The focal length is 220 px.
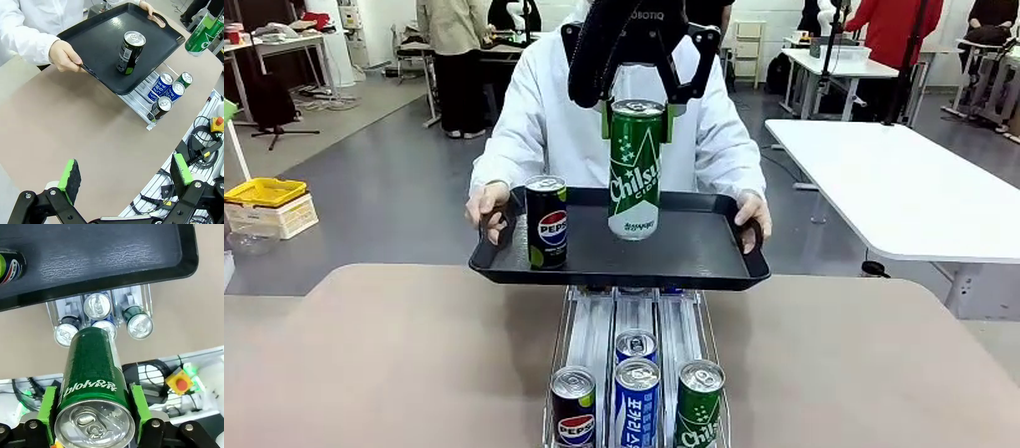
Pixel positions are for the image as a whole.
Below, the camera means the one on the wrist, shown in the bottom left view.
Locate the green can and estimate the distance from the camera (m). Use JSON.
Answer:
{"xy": [94, 390], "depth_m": 0.121}

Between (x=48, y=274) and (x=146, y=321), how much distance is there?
7.92 inches

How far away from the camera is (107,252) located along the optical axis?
331 mm

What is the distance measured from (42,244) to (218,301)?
1.583 ft

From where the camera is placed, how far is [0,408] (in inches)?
27.65

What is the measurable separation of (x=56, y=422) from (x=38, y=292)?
27.4cm

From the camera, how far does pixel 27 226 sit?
12.06 inches

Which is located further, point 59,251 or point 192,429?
point 59,251

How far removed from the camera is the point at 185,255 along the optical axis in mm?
333

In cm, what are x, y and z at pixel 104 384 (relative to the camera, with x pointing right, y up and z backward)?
(-0.4, -2.9, -12.7)

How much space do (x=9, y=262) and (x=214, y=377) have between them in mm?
723

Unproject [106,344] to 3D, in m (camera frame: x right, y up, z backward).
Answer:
(-0.004, -0.007, -0.184)

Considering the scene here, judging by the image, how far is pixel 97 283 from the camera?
0.340m

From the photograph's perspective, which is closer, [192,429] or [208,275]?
[192,429]

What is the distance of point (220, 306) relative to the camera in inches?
22.29

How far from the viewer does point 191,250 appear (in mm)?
320

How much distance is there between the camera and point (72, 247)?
1.066 feet

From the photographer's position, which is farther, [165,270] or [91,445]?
[165,270]
